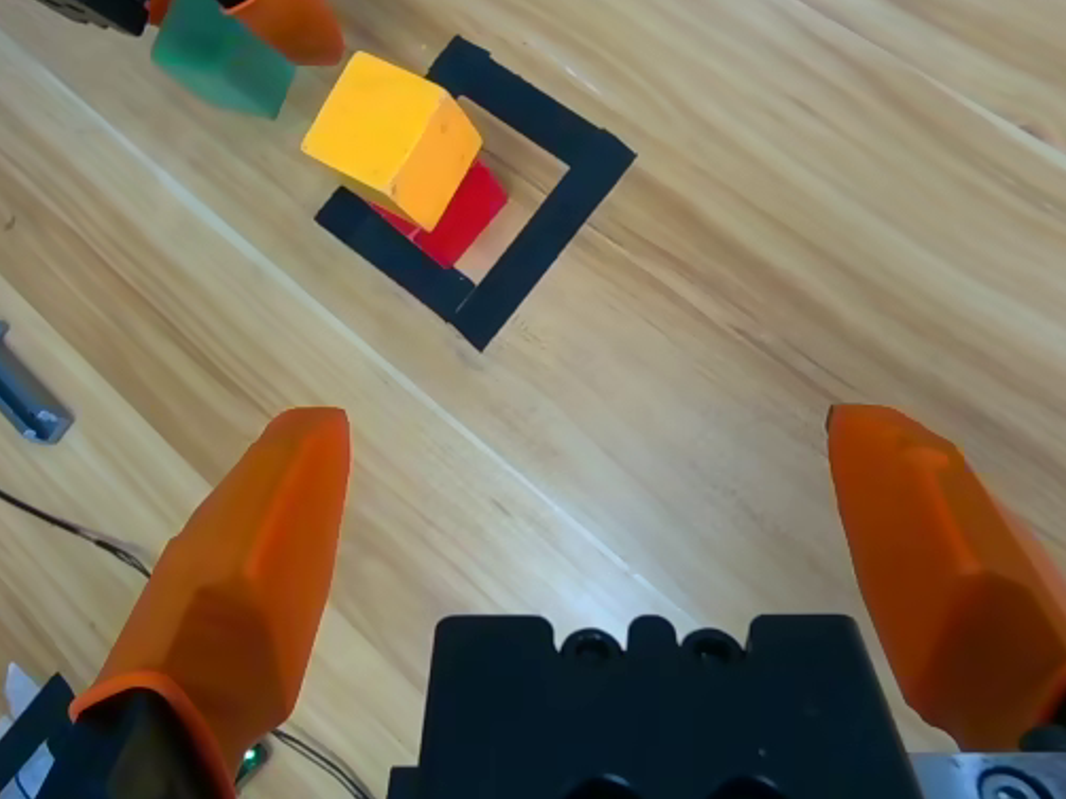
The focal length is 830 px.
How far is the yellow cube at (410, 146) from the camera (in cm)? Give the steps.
Actual size ~ 5.4 cm
Edges: (326, 97), (463, 177)
Apparent size = sqrt((463 - 326)**2 + (177 - 97)**2) = 159 px
Depth = focal length * actual size / apparent size = 830 * 5.4 / 159 = 28.2 cm
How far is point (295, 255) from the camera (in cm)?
36.8
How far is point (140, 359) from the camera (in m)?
0.378
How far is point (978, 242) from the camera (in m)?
0.302
